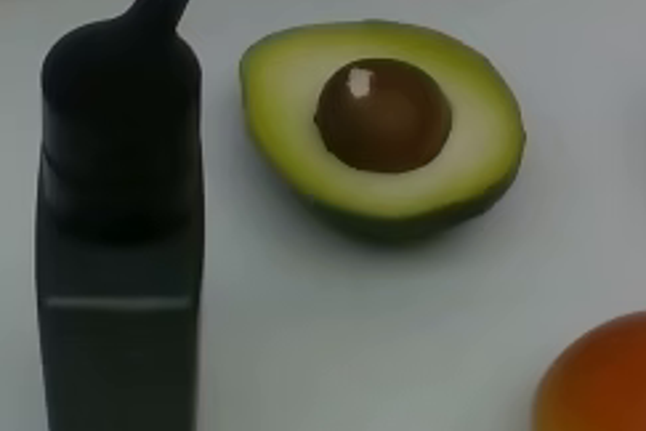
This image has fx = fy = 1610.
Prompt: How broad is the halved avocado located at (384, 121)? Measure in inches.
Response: 3.1

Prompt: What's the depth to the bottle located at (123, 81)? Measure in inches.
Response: 11.4

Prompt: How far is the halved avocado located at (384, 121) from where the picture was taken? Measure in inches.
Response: 18.2

